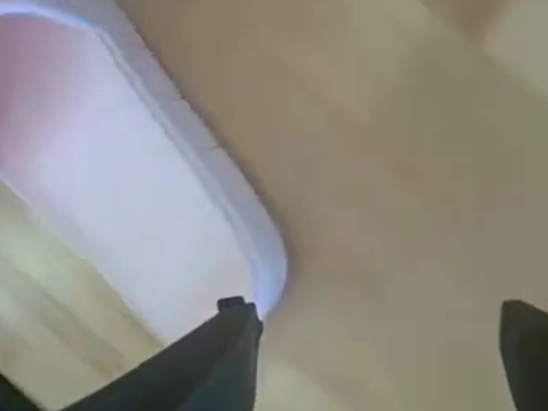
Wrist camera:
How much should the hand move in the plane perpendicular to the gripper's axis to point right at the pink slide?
The planar move that aligns the end effector with the pink slide is 14.7 cm left and 3.2 cm up.
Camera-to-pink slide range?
The pink slide lies at roughly 22.5 cm from the camera.
